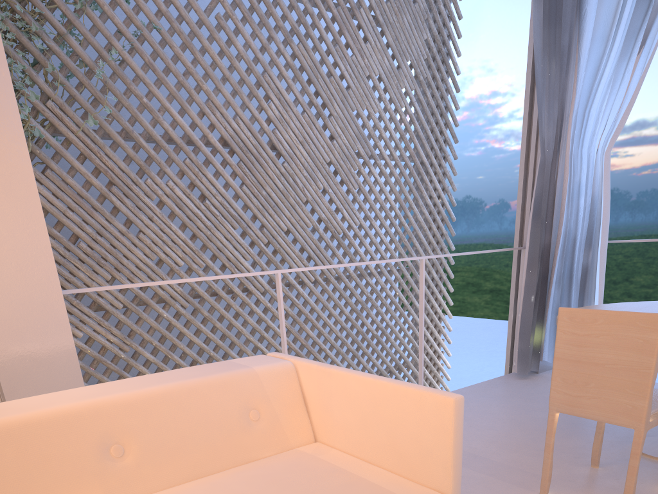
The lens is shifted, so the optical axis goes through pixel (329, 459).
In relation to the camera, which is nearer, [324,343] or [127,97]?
[127,97]

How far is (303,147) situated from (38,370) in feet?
9.14

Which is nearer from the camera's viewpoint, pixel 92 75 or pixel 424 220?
pixel 92 75

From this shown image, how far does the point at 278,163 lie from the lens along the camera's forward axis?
3.10m

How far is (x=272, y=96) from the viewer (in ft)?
9.76

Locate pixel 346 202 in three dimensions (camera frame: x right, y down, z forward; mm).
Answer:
(118, -1718, 3539)

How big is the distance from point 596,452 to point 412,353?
325 cm

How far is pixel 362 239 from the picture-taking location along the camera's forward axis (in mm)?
3715

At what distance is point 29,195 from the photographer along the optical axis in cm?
98

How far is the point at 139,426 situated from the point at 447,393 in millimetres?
473

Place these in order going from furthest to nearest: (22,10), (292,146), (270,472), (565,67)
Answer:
(292,146) > (22,10) > (565,67) > (270,472)

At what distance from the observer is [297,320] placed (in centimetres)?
349

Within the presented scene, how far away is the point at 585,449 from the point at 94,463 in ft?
3.97

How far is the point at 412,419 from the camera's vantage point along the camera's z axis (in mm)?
787

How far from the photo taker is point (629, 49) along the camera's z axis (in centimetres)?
162

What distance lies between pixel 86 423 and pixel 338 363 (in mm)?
3154

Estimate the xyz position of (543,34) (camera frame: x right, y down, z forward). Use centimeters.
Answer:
(67, -133, 165)

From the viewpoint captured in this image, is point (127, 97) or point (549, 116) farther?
point (127, 97)

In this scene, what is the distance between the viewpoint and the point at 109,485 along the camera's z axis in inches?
31.5

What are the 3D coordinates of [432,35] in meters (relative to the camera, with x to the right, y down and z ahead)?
(0.75, -3.07, 3.82)

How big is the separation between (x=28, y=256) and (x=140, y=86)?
348 centimetres

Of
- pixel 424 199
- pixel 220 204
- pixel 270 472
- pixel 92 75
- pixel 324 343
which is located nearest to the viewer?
pixel 270 472

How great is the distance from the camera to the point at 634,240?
1.89 meters
